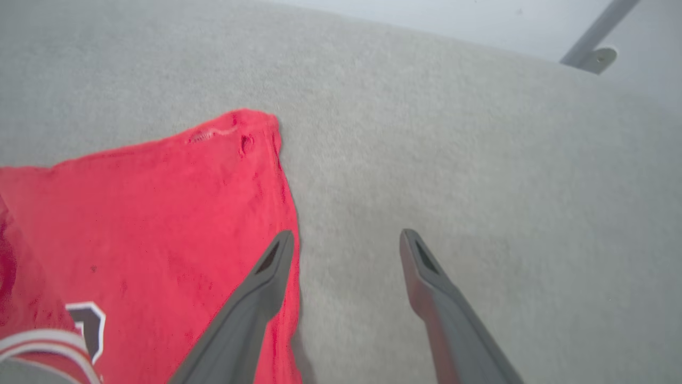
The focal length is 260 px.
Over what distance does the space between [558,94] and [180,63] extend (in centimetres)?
40.3

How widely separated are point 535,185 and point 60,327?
417mm

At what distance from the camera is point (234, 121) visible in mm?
248

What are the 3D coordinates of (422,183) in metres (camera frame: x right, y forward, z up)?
(0.072, 0.227, 0.007)

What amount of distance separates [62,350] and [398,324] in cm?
26.6

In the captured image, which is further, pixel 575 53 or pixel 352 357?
pixel 575 53

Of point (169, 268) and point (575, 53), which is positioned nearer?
point (169, 268)

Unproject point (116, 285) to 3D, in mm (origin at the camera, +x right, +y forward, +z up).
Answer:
(-179, 206, -75)

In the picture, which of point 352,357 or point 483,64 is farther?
point 483,64

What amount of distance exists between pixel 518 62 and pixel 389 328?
301 millimetres

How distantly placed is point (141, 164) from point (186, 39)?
6.22 inches

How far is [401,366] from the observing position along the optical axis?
18.7 centimetres

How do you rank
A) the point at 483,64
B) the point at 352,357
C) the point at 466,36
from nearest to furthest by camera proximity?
the point at 352,357, the point at 483,64, the point at 466,36

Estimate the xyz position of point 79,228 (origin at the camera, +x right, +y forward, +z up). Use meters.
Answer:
(-0.227, 0.222, -0.032)

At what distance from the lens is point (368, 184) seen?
0.745ft

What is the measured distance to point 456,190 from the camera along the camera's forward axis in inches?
8.89

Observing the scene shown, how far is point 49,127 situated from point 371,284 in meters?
0.35

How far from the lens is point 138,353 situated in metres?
0.19

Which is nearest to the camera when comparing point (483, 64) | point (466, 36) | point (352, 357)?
point (352, 357)

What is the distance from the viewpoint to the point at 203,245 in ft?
0.70

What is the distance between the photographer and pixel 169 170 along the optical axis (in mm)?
235

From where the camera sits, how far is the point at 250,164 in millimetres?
234

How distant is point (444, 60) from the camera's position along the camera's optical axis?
0.28 m
